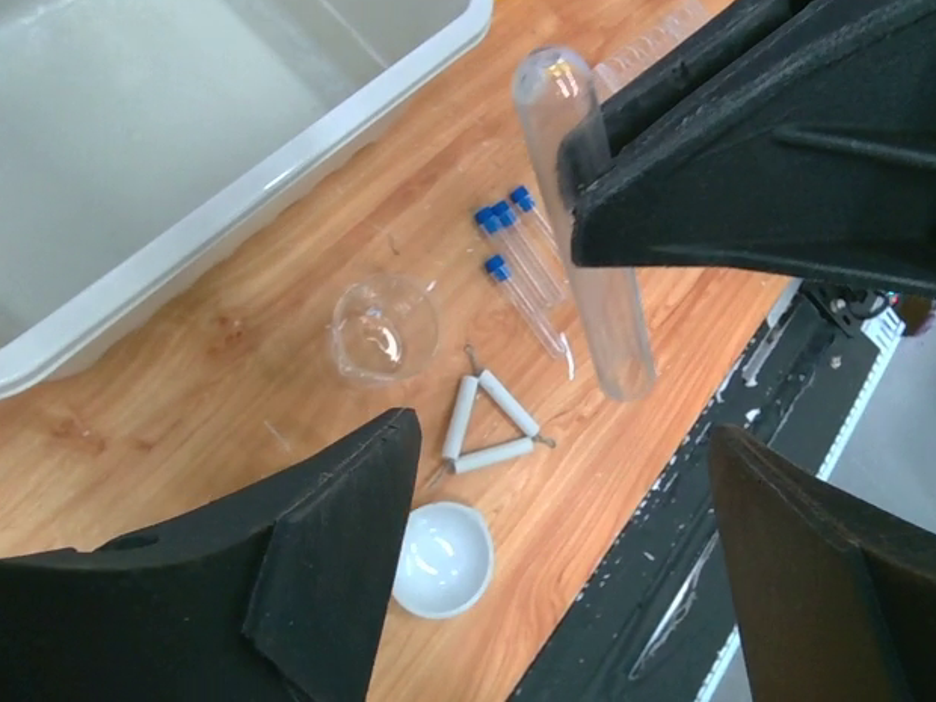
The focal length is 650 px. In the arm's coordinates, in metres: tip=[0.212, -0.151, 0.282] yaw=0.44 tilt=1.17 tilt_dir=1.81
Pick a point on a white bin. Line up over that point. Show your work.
White bin: pixel (139, 106)
Spot straight below the gripper: (376, 477)
Gap right in the image: about -0.153 m
Gap up in the image: about 0.201 m
Image right, in the arm's axes = (cos(yaw), sin(yaw)) = (cos(0.44), sin(0.44)) = (0.905, 0.426)
Image up, in the arm's axes = (-sin(yaw), cos(yaw)) = (-0.426, 0.905)
Move = gap right * image right + gap up * image up = -0.153 * (0.905, 0.426) + 0.201 * (-0.426, 0.905) = (-0.224, 0.117) m
New position = tip + move = (0.212, -0.151) + (-0.224, 0.117) = (-0.012, -0.034) m
Distance to move = sqrt((-0.224)^2 + 0.117^2) = 0.253 m
Lined up before the move (within 0.02 m)? 0.253 >= 0.02, so no
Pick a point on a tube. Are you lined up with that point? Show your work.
Tube: pixel (557, 106)
Spot straight below the gripper: (376, 477)
Gap right in the image: about -0.026 m, ignoring height (the point only appears right of the landing spot because of the viewpoint)
Gap up in the image: about 0.041 m
Image right, in the arm's axes = (cos(yaw), sin(yaw)) = (cos(0.44), sin(0.44)) = (0.905, 0.426)
Image up, in the arm's axes = (-sin(yaw), cos(yaw)) = (-0.426, 0.905)
Move = gap right * image right + gap up * image up = -0.026 * (0.905, 0.426) + 0.041 * (-0.426, 0.905) = (-0.041, 0.026) m
New position = tip + move = (0.212, -0.151) + (-0.041, 0.026) = (0.171, -0.125) m
Distance to move = sqrt((-0.041)^2 + 0.026^2) = 0.049 m
Lined up (within 0.02 m)? 0.049 >= 0.02, so no
